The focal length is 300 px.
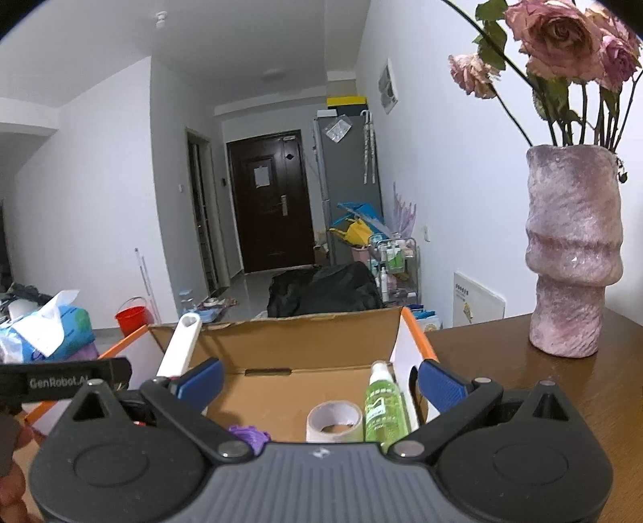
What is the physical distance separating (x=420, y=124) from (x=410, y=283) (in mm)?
953

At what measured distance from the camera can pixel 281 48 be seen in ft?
7.791

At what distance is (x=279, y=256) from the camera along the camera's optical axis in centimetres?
457.1

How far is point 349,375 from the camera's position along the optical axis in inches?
12.66

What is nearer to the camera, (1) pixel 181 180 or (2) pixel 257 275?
(1) pixel 181 180

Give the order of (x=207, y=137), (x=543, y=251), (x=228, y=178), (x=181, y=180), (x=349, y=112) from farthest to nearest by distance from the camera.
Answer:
(x=228, y=178), (x=207, y=137), (x=181, y=180), (x=349, y=112), (x=543, y=251)

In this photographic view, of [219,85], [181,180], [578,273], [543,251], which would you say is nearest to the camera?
[578,273]

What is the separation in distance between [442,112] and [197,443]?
1.383m

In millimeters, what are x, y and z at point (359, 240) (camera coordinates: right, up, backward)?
(302, 407, -2400)

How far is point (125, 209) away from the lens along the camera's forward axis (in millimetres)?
2201

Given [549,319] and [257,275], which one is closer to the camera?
[549,319]

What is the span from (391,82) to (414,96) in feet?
1.441

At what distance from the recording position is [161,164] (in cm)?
229.9

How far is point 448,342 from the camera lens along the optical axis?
0.362 meters

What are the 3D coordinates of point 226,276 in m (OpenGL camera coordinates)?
(-1.257, 0.177, -3.781)

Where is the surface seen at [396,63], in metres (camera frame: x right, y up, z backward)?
(0.455, 1.399, -1.416)

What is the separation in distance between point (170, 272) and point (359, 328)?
255.8 centimetres

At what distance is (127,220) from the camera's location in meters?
2.228

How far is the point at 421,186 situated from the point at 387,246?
0.401 metres

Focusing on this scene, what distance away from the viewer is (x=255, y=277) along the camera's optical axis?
4.249 meters

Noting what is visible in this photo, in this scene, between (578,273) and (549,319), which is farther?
(549,319)

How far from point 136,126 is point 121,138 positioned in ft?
0.613

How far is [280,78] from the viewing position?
10.472 ft
